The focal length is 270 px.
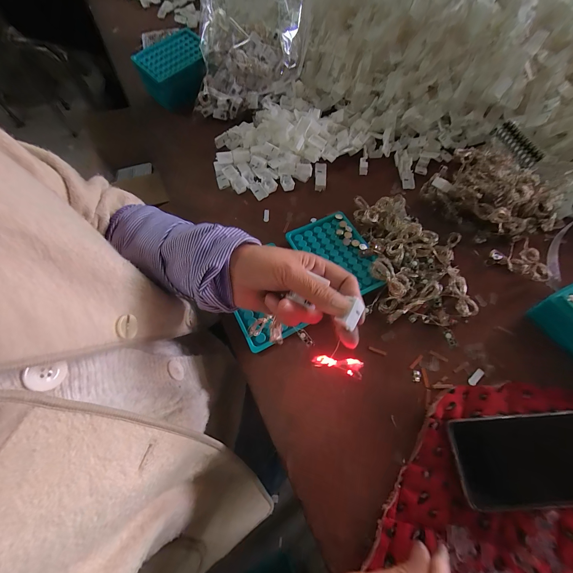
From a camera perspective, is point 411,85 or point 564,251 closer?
point 564,251

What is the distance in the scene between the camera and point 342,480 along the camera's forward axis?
27.2 cm

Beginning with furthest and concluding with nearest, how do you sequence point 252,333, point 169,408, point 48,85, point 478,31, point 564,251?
point 48,85 > point 478,31 > point 564,251 > point 252,333 > point 169,408

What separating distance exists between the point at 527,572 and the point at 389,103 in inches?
26.24

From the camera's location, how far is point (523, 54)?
0.440m

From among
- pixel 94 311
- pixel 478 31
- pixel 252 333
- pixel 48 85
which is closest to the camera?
pixel 94 311

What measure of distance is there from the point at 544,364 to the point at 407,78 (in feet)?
1.665

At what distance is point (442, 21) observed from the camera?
1.522ft

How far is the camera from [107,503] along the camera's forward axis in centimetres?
17.6

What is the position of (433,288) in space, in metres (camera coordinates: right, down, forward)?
(0.189, 0.003, 0.343)

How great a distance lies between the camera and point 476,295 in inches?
14.15

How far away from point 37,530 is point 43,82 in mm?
2195

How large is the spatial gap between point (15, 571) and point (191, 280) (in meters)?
0.195

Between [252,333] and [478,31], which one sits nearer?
[252,333]

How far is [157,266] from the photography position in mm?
279

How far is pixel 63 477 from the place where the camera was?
15.9cm

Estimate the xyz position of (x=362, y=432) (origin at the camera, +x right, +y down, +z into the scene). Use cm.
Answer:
(8.4, 16.0, 29.2)

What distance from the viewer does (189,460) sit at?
0.855 feet

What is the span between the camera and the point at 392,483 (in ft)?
0.875

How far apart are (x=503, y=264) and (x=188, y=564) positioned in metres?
0.576

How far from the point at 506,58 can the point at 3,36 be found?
220.1 cm

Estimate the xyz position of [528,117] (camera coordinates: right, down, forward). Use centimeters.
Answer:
(40.9, -28.5, 45.0)
